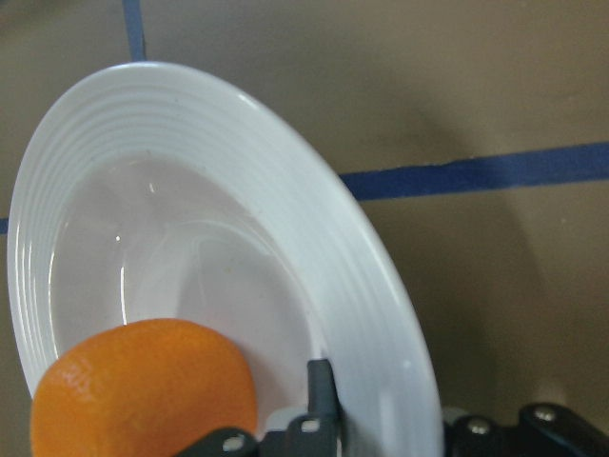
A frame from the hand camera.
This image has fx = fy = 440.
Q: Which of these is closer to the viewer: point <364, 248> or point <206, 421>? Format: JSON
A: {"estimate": "point <364, 248>"}
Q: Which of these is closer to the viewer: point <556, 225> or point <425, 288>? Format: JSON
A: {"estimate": "point <556, 225>"}
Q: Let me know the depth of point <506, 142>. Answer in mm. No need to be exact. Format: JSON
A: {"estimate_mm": 125}
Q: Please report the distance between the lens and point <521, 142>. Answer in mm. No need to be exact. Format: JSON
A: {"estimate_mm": 124}
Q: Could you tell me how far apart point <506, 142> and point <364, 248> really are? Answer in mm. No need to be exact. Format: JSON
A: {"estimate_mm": 54}
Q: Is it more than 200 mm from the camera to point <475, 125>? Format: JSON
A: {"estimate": false}
